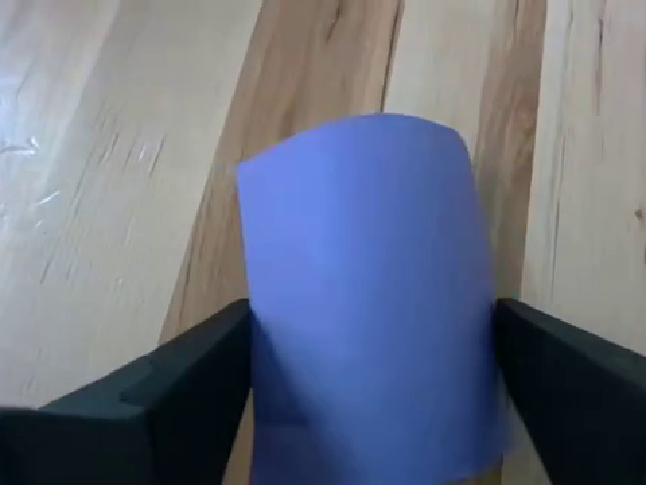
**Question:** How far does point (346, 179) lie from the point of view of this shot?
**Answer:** approx. 87 millimeters

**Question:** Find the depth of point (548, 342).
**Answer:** approx. 81 millimeters

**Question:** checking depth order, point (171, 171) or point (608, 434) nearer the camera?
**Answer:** point (608, 434)

